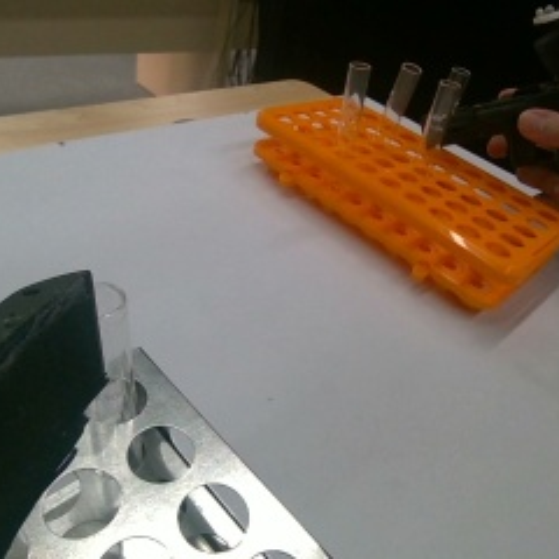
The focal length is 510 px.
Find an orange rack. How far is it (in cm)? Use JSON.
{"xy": [448, 217], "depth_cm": 35.1}
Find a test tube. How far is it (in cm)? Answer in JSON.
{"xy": [411, 73], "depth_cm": 36.1}
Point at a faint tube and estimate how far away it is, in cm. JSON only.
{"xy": [448, 89], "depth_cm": 35.2}
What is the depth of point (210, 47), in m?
1.783
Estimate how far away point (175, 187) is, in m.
0.394
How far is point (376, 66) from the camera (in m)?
1.326
